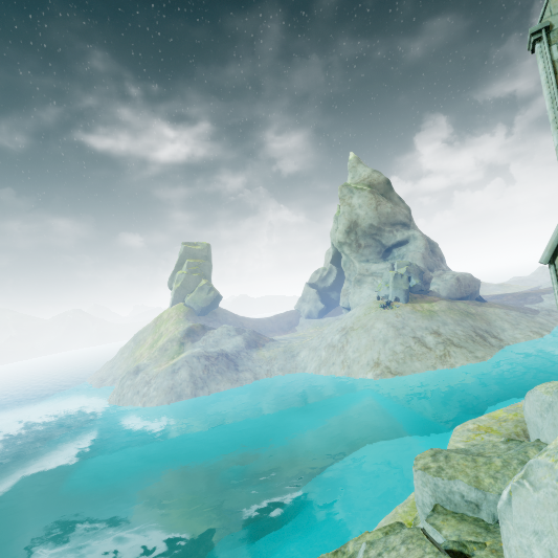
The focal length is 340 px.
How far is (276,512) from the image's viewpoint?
21.4 meters

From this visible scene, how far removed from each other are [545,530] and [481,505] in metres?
6.06

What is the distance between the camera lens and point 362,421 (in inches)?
1167

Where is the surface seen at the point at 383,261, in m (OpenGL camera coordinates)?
(16.64, 2.73, -52.65)

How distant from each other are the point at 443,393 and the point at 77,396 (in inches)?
2290

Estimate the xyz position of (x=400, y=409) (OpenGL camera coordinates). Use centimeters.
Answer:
(1076, -1160, -2892)

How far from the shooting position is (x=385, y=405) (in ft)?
97.8

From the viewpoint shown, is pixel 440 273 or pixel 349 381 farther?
pixel 440 273

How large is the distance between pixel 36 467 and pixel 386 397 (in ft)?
132

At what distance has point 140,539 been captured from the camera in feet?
83.8

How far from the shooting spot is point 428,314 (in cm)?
3919

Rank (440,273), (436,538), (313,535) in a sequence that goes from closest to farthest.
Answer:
(436,538)
(313,535)
(440,273)

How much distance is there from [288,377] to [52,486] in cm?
2662

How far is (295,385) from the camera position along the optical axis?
4053cm

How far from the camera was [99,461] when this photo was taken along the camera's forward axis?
32483mm

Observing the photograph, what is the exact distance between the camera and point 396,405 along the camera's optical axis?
29.4 m

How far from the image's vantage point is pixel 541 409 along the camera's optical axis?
9333 millimetres

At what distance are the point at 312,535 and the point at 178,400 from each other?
27950 mm

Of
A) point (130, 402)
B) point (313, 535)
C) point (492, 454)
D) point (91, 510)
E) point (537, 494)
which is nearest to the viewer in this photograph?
point (537, 494)

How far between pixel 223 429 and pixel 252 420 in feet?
9.91

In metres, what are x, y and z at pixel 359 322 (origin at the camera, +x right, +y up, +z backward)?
(10.06, -5.53, -41.15)

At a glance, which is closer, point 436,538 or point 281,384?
point 436,538

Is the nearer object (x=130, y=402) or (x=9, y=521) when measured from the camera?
(x=9, y=521)
